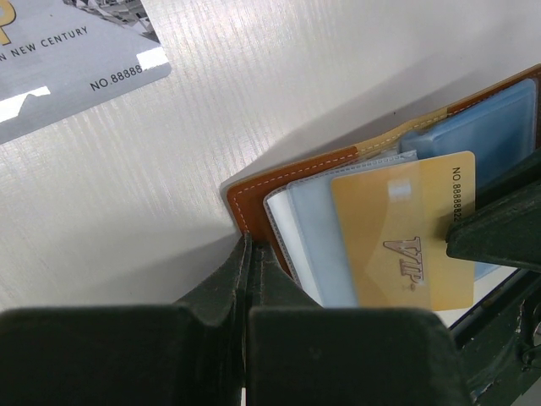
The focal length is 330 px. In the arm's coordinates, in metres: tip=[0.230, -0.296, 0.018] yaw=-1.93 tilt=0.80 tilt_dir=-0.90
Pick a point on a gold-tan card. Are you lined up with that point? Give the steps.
Gold-tan card: at (397, 211)
Spot straight below the gripper: (253, 245)
Gap right in the picture ≈ 0.045 m
Gap up in the picture ≈ 0.019 m
Picture right, in the arm's axes = (cos(yaw), sin(yaw)) = (cos(-1.93), sin(-1.93)) = (-0.352, -0.936)
Picture up, in the arm's axes = (-sin(yaw), cos(yaw)) = (0.936, -0.352)
Move = gap right · picture right + gap up · picture up = 0.045 · (-0.352, -0.936) + 0.019 · (0.936, -0.352) = (0.002, -0.049) m
Target = tip + move = (0.230, -0.296) + (0.002, -0.049) = (0.232, -0.345) m
Distance to move = √(0.002² + (-0.049)²) = 0.049 m
Lined up (within 0.02 m)? 0.049 ≥ 0.02, so no
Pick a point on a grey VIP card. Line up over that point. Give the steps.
Grey VIP card: at (73, 54)
Spot straight below the gripper: (253, 245)
Gap right in the picture ≈ -0.064 m
Gap up in the picture ≈ 0.076 m
Picture right, in the arm's axes = (cos(yaw), sin(yaw)) = (cos(-1.93), sin(-1.93)) = (-0.352, -0.936)
Picture up, in the arm's axes = (-sin(yaw), cos(yaw)) = (0.936, -0.352)
Move = gap right · picture right + gap up · picture up = -0.064 · (-0.352, -0.936) + 0.076 · (0.936, -0.352) = (0.094, 0.033) m
Target = tip + move = (0.230, -0.296) + (0.094, 0.033) = (0.324, -0.263) m
Distance to move = √(0.094² + 0.033²) = 0.100 m
Lined up before moving (within 0.02 m)? 0.100 ≥ 0.02, so no
